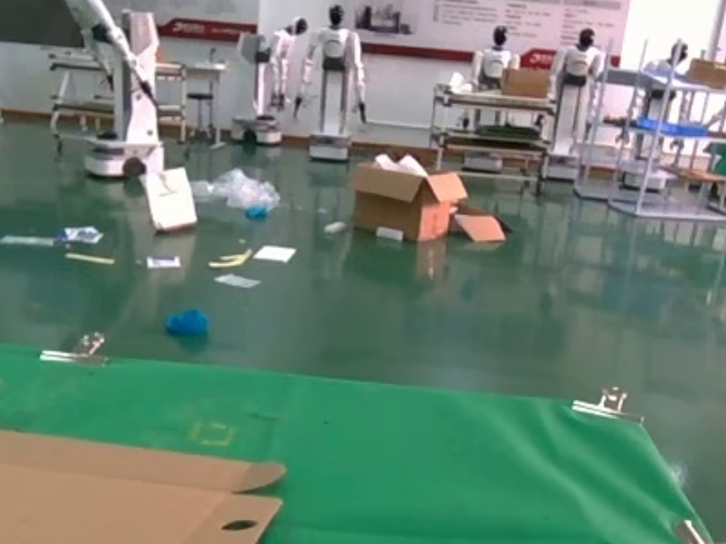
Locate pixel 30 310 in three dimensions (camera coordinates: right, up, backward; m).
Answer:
(-1.353, -0.157, -2.912)

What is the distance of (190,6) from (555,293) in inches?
176.54

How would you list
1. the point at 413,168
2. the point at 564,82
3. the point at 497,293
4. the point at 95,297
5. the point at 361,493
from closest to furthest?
1. the point at 361,493
2. the point at 95,297
3. the point at 497,293
4. the point at 413,168
5. the point at 564,82

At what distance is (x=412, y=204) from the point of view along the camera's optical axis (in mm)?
4340

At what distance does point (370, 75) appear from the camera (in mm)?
6604

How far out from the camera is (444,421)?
2.383 ft

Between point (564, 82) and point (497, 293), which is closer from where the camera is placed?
point (497, 293)

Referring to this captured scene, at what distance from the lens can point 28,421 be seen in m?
0.67

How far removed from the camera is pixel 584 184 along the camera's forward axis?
6293mm

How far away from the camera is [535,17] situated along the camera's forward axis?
625.9 centimetres

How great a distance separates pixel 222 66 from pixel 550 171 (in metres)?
3.08

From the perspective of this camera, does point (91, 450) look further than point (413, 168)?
No

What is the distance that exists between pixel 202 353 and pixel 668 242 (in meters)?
3.50

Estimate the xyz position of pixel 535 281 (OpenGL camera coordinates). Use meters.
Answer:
(0.944, -0.052, -3.881)

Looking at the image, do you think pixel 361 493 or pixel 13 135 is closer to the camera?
pixel 361 493

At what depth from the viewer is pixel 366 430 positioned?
696mm

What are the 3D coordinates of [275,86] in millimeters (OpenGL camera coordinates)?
(-791, 1681, -6610)

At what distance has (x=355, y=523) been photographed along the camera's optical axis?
1.807ft

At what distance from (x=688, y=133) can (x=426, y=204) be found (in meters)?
2.42

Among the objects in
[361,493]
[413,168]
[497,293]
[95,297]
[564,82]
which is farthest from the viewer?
[564,82]

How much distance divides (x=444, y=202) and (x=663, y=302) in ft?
4.72

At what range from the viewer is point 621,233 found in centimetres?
501.2

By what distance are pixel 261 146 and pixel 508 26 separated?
8.066 feet
